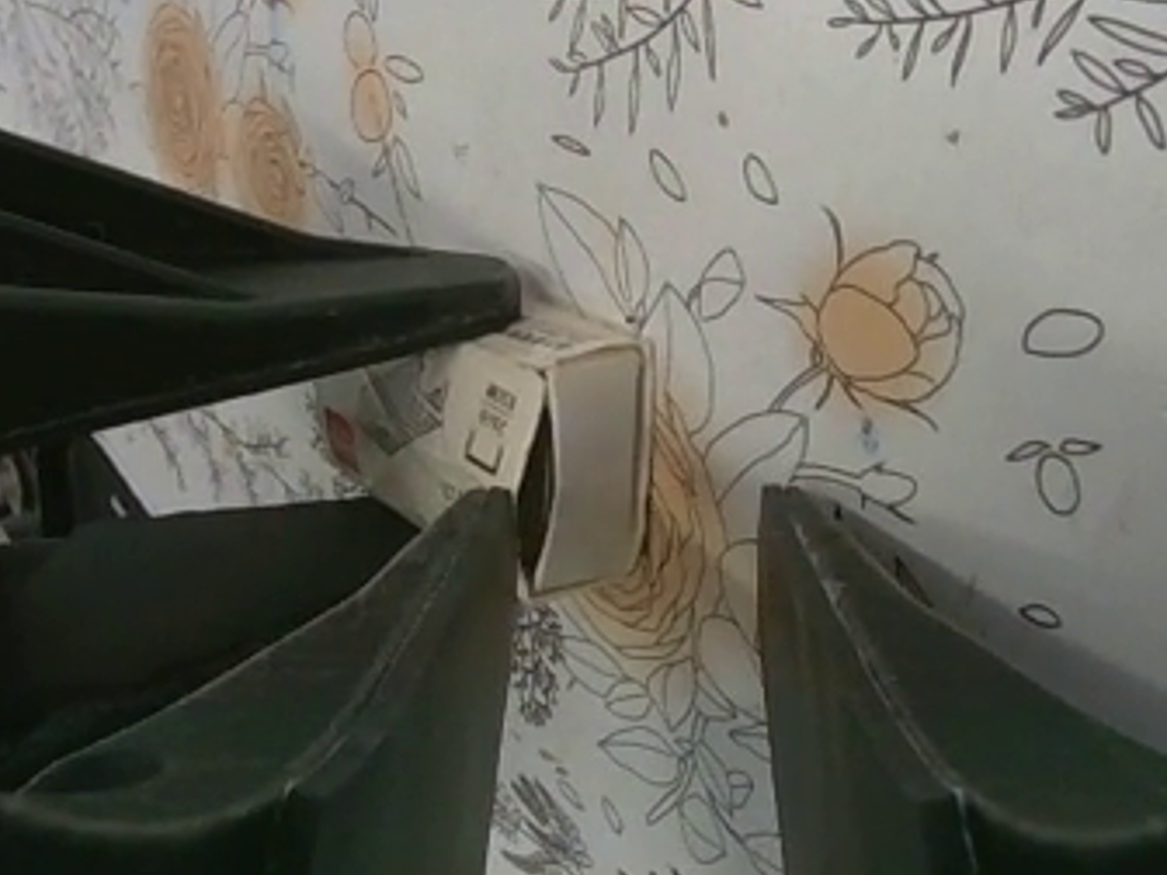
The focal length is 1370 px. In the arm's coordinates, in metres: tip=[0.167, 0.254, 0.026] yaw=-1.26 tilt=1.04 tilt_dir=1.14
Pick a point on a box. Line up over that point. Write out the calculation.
Box: at (533, 407)
Where the gripper would land: (738, 489)
Error right in the picture ≈ -0.017 m
Error up in the picture ≈ 0.010 m
Picture right, in the arm's axes = (cos(yaw), sin(yaw)) = (cos(-1.26), sin(-1.26)) = (0.306, -0.952)
Picture up, in the arm's axes = (-sin(yaw), cos(yaw)) = (0.952, 0.306)
Move = error right · picture right + error up · picture up = -0.017 · (0.306, -0.952) + 0.010 · (0.952, 0.306) = (0.004, 0.019) m
Target = tip + move = (0.167, 0.254) + (0.004, 0.019) = (0.171, 0.273) m
Length of the move = √(0.004² + 0.019²) = 0.019 m
Lined up already (within 0.02 m)? 0.019 < 0.02, so yes
